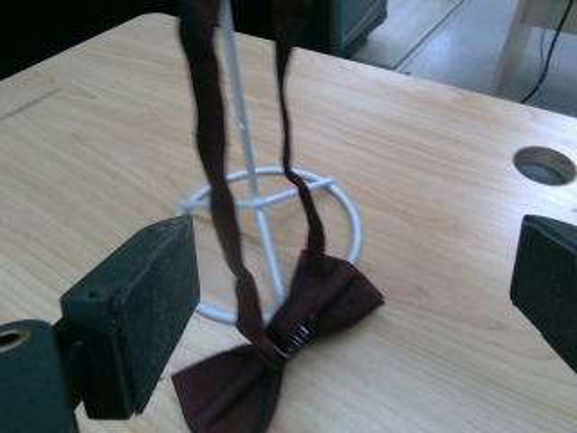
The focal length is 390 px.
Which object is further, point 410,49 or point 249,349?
point 410,49

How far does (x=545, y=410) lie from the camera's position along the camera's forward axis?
18.8 cm

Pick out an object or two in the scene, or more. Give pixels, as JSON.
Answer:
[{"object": "bow tie", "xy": [321, 298]}]

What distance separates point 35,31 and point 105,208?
2.409 ft

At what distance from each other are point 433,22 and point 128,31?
6.261 feet

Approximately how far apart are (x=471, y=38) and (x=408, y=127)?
185.8cm

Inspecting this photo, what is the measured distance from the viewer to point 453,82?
5.224 ft

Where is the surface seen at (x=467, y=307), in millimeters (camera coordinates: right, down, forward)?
(110, 56, 230)

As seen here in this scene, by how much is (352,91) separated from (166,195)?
8.44 inches

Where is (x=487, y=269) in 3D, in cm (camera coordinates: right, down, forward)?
(13.1, 3.5, 24.5)

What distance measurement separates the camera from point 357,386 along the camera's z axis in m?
0.207

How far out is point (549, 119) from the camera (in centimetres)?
34.4

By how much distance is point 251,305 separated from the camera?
0.507 ft

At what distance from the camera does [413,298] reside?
237 mm

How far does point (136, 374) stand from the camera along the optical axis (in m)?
0.069

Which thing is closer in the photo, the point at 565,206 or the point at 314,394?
the point at 314,394

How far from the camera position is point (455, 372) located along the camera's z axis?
0.205 m

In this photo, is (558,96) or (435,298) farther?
(558,96)
